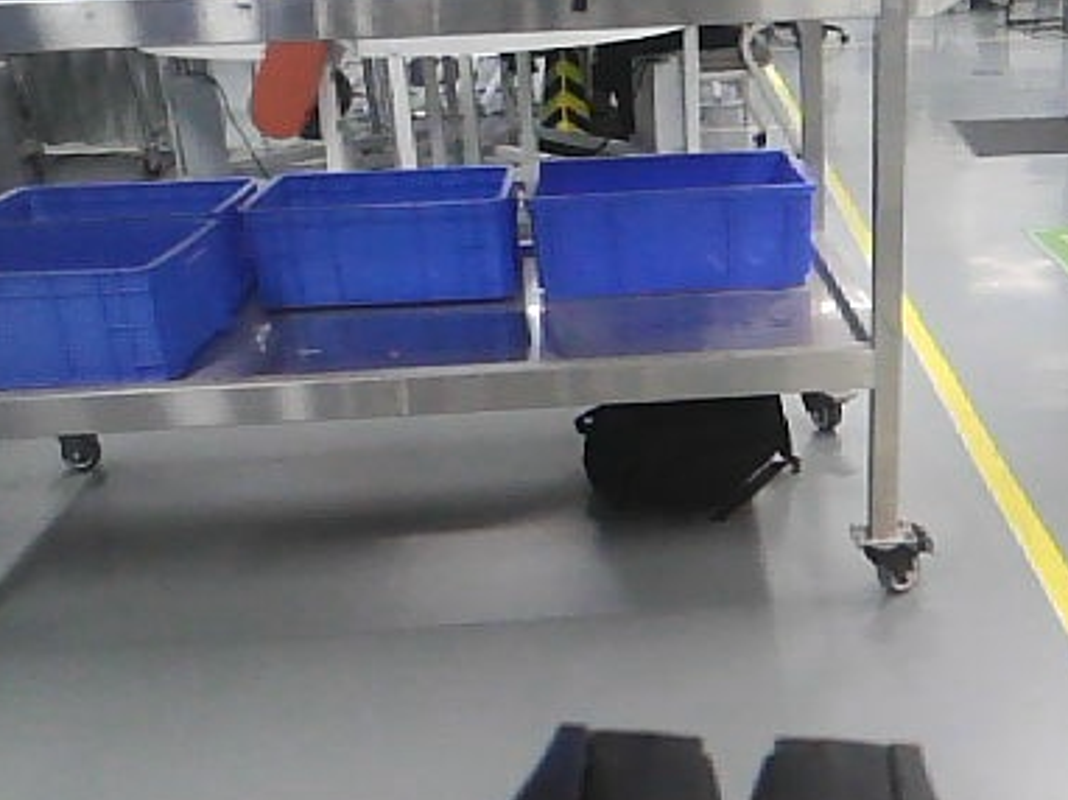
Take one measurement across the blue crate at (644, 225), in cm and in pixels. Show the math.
Physical size ≈ 42.8 cm
Opposite edges: (536, 231), (810, 217)
Size in pixels = √((810 − 536)² + (231 − 217)²) = 274 px
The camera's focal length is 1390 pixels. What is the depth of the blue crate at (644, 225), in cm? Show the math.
Depth = focal length × physical size ÷ size in pixels = 1390 × 42.8 ÷ 274 = 217.1 cm
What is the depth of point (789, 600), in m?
2.078
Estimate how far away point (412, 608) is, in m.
2.072
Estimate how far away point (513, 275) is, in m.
2.233
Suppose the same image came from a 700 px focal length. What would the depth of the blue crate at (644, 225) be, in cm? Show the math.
Depth = focal length × physical size ÷ size in pixels = 700 × 42.8 ÷ 274 = 109.3 cm
